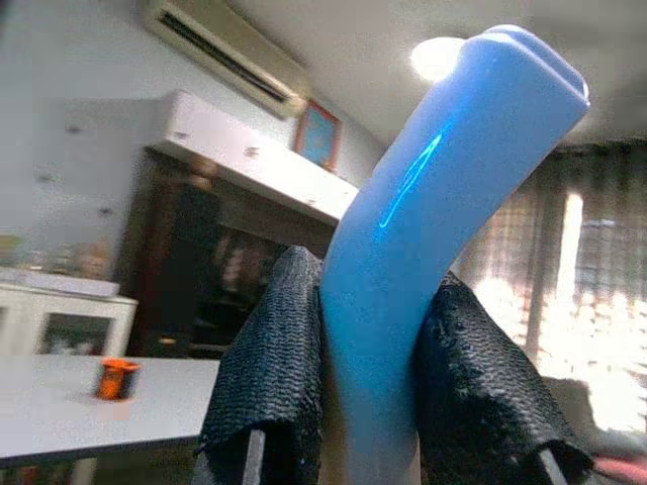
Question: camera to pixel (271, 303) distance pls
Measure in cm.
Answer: 7.1

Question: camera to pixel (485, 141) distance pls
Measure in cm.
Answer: 7.1

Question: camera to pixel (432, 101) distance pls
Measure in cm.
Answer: 7.6

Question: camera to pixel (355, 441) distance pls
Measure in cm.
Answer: 7.5

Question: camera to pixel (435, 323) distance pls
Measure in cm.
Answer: 7.1

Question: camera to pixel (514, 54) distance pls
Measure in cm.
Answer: 6.9

